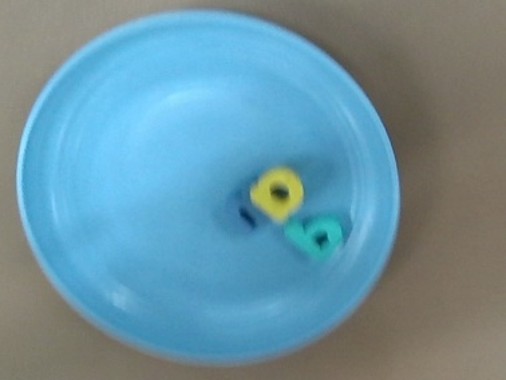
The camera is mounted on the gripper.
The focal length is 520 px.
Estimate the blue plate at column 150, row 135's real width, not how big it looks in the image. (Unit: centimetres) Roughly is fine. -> 19
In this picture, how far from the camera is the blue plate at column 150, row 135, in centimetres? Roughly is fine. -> 27
